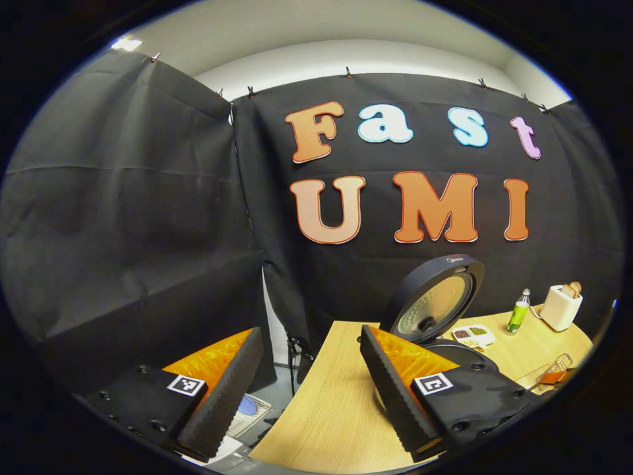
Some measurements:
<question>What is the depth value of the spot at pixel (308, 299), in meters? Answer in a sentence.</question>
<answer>From the look of it, the spot at pixel (308, 299) is 1.023 meters from the camera.</answer>
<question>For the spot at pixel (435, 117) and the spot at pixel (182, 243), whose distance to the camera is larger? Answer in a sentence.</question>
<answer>Looking at the spot at pixel (435, 117) and the spot at pixel (182, 243), the one further back is the spot at pixel (435, 117).</answer>
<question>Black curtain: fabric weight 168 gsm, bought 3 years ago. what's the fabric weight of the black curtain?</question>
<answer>168 gsm</answer>
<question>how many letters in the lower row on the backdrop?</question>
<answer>three</answer>
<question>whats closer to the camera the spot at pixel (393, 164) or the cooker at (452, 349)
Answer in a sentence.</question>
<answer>In the depth comparison of the spot at pixel (393, 164) and the cooker at (452, 349), the closer one is the cooker at (452, 349).</answer>
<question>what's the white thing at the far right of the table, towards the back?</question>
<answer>It's a white toaster with bread sticking out of the top.</answer>
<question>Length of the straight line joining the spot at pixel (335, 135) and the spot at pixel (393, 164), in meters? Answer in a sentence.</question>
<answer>The spot at pixel (335, 135) and the spot at pixel (393, 164) sit about 0.278 meters from each other.</answer>
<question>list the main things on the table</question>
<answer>round black appliance with open lid, bottle, white toaster</answer>
